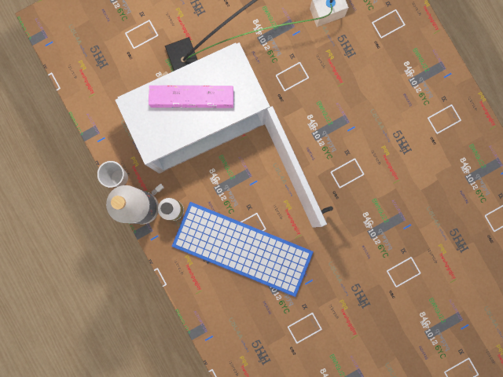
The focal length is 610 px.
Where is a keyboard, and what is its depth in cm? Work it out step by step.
Location: (242, 249)
Edge pixels: (180, 223), (303, 274)
Span in pixels = √((303 − 180)² + (274 − 223)²) = 133 px
Actual span ≈ 35.5 cm
Depth = focal length × actual span / span in pixels = 610 × 35.5 / 133 = 162.8 cm
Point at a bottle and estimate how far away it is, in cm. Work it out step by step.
Location: (170, 209)
Edge pixels: (170, 198), (170, 220)
Span in pixels = 220 − 198 = 22 px
Actual span ≈ 5.6 cm
Depth = focal length × actual span / span in pixels = 610 × 5.6 / 22 = 155.3 cm
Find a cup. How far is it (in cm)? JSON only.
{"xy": [111, 174], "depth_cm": 164.5}
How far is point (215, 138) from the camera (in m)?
1.643
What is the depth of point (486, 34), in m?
2.314
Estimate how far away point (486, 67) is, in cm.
230.4
